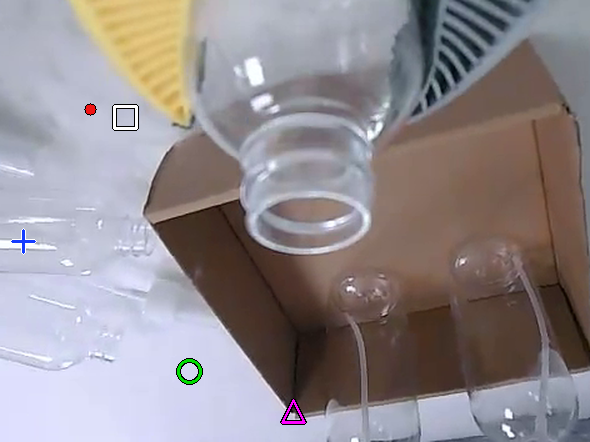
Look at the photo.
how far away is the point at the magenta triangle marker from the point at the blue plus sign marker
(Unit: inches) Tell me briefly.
Around 6.6 inches, point to point.
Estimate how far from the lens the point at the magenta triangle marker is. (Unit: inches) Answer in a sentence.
The depth is 11.9 inches.
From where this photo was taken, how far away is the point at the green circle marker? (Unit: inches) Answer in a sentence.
The point at the green circle marker sits about 14.8 inches away.
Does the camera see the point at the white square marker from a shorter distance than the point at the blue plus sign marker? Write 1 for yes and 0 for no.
1
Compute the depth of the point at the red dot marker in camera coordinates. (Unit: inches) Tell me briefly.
9.7 inches from the camera.
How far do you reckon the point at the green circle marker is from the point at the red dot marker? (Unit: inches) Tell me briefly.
Somewhere around 7.7 inches.
